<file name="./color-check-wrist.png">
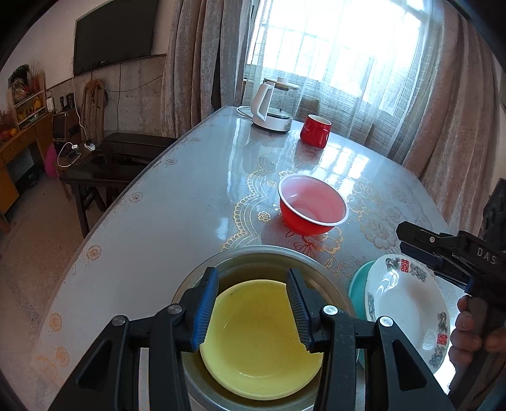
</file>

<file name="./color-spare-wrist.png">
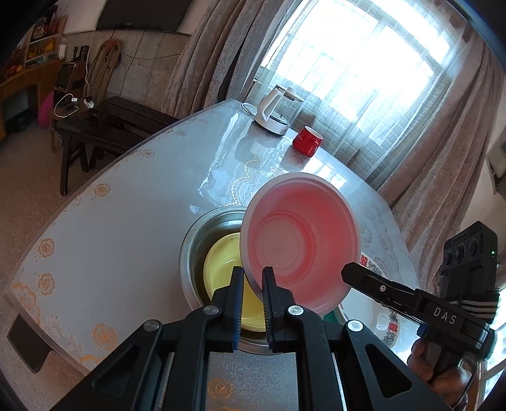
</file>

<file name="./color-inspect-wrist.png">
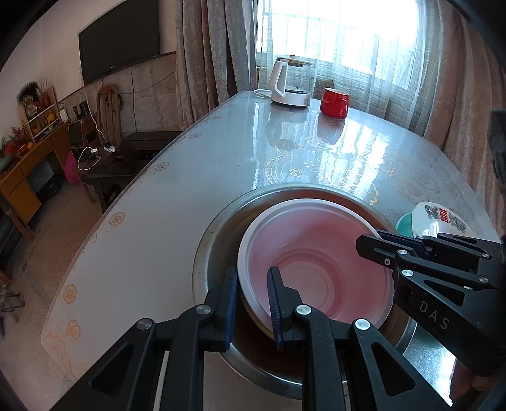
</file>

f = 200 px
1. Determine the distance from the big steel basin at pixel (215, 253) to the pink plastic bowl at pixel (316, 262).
approx 3.8 inches
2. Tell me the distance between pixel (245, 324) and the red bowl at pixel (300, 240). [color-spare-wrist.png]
That's roughly 3.9 inches.
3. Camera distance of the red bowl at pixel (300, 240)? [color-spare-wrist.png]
7.4 inches from the camera.
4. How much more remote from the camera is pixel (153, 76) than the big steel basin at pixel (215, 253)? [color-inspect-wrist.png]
Pixel (153, 76) sits 32.6 inches further back.
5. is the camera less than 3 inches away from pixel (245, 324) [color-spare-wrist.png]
no
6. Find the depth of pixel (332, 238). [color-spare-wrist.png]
Estimated at 6.9 inches.
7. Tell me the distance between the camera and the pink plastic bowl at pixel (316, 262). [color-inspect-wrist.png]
Depth: 6.8 inches.
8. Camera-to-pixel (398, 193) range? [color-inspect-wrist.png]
The camera is 10.7 inches from pixel (398, 193).
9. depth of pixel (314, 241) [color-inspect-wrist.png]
6.6 inches.
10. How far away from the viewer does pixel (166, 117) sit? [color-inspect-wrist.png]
I'd estimate 47.6 inches.
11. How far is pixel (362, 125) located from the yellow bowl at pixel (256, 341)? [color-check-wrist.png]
It's about 45.9 inches.
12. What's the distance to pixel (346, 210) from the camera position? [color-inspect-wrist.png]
5.9 inches from the camera.
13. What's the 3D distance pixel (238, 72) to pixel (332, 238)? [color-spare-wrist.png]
Around 40.5 inches.
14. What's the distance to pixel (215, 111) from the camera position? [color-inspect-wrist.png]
The camera is 19.3 inches from pixel (215, 111).
